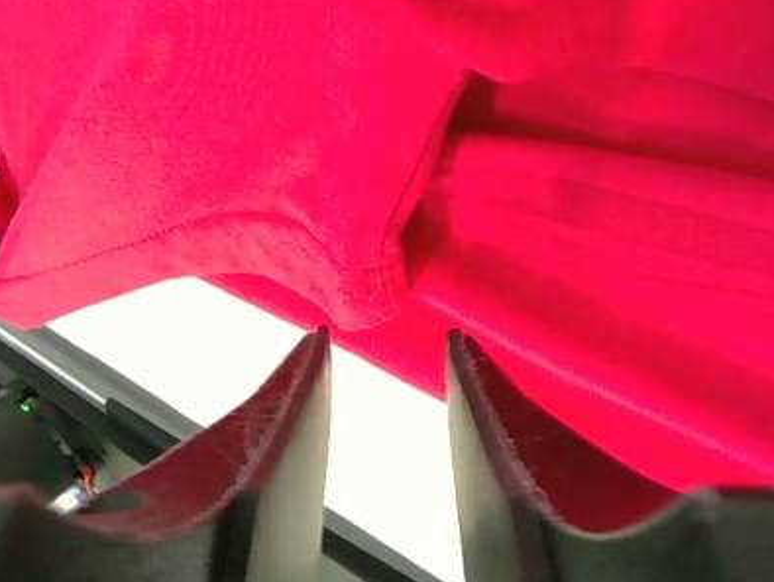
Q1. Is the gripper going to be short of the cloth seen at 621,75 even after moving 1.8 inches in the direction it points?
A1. nope

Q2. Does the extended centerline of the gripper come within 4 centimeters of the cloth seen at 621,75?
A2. nope

